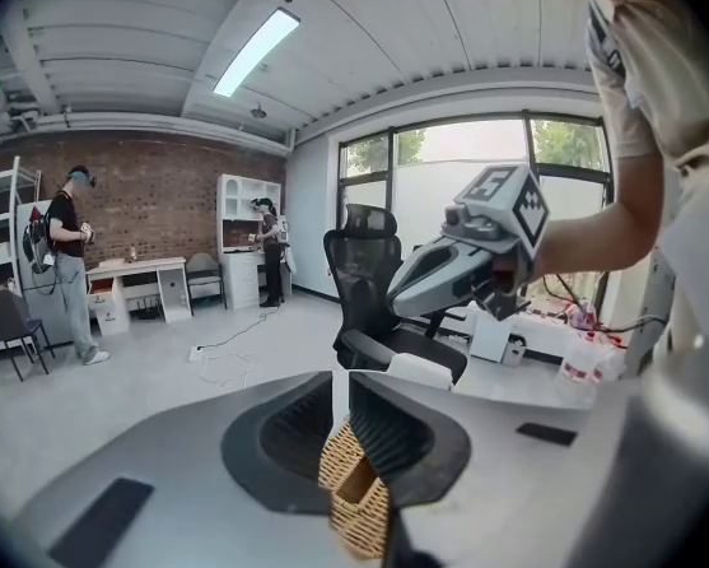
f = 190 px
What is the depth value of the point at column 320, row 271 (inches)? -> 122.9 in
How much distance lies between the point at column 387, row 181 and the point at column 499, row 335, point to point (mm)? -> 2255 mm
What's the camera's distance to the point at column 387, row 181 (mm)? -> 2420 mm
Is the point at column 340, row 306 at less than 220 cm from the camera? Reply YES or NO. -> NO
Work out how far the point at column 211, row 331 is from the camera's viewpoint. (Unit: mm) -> 1783 mm
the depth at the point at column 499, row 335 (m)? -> 1.484 m
